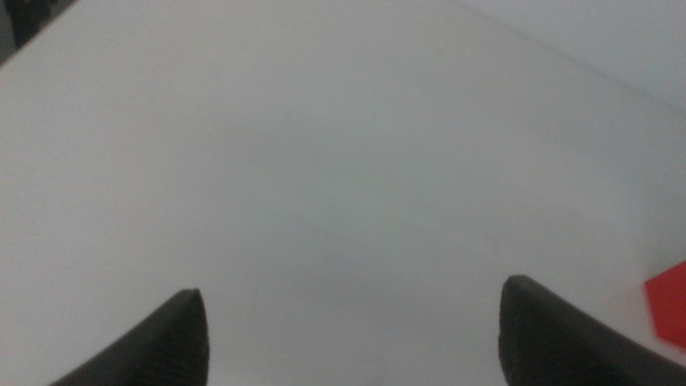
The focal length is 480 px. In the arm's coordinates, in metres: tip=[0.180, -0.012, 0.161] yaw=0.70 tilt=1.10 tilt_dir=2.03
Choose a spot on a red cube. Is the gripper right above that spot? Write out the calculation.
Red cube: at (666, 287)
Going straight down, the gripper lands: below the picture
Offset right in the picture ≈ 0.312 m
Offset up in the picture ≈ 0.122 m
Picture right, in the arm's axes = (cos(yaw), sin(yaw)) = (cos(0.70), sin(0.70)) = (0.765, 0.644)
Picture up, in the arm's axes = (-sin(yaw), cos(yaw)) = (-0.644, 0.765)
Move = offset right · picture right + offset up · picture up = 0.312 · (0.765, 0.644) + 0.122 · (-0.644, 0.765) = (0.160, 0.294) m
Target = tip + move = (0.180, -0.012) + (0.160, 0.294) = (0.340, 0.282) m
Length of the move = √(0.160² + 0.294²) = 0.335 m
Lined up (within 0.02 m)? 0.335 ≥ 0.02, so no
